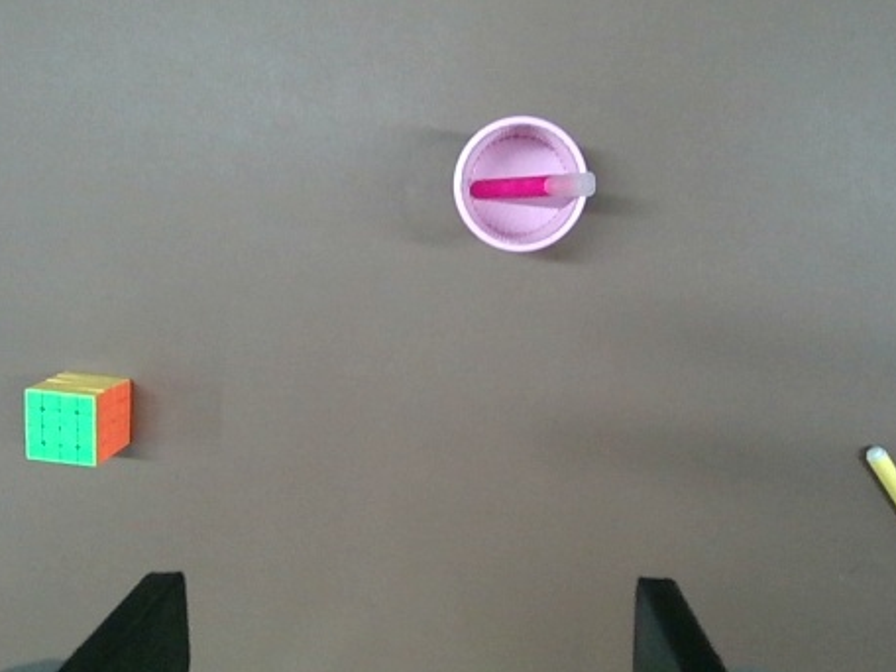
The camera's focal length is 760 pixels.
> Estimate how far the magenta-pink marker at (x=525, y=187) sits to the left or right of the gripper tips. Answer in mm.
Right by 57 mm
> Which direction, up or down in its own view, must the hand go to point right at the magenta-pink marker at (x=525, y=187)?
Up
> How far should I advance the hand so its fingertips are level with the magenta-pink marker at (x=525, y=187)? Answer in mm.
399 mm
